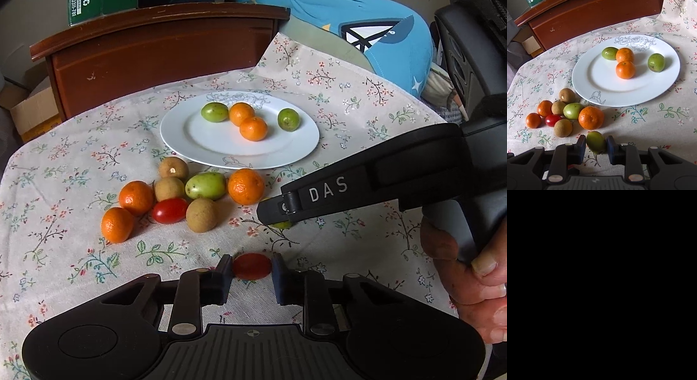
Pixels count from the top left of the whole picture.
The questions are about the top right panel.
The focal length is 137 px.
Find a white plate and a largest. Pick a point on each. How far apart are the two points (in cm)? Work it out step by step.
White plate: pixel (597, 78), depth ≈ 24.6 cm
Largest: pixel (591, 117), depth ≈ 17.4 cm
Difference in the image plane ≈ 6.6 cm
Depth difference = 24.6 − 17.4 = 7.2 cm
Distance = √(difference in the image plane² + depth difference²) = √(6.6² + 7.2²) = 9.8 cm
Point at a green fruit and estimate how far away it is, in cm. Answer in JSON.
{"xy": [596, 142], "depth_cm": 13.5}
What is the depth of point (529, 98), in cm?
30.4
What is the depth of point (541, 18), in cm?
31.7
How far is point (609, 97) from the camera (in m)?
0.199
